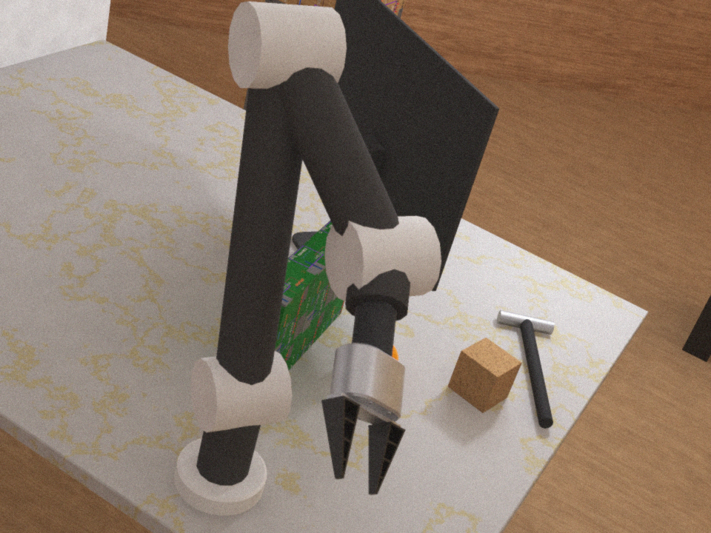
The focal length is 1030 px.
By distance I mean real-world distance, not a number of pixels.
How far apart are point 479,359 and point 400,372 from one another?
0.603m

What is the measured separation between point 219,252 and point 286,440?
516 mm

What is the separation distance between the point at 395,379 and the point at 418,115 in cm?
73.8

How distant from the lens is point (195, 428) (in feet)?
5.177

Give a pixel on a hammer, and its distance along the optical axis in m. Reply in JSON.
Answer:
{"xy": [532, 358], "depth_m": 1.911}

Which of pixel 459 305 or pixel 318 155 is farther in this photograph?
pixel 459 305

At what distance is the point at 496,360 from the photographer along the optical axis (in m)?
1.775

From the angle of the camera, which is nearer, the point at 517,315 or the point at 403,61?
the point at 403,61

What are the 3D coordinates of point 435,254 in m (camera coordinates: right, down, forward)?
(0.097, -0.015, 1.239)

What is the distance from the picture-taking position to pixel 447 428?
1724 mm

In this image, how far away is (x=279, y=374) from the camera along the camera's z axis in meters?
1.382

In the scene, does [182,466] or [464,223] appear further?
[464,223]

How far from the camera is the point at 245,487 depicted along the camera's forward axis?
1.454m

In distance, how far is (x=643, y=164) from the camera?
188.44 inches

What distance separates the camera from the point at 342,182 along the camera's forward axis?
1205 millimetres

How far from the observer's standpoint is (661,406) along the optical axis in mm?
3212

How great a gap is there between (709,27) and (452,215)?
412.5 cm

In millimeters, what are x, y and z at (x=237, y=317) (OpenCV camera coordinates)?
(-152, 66, 1318)
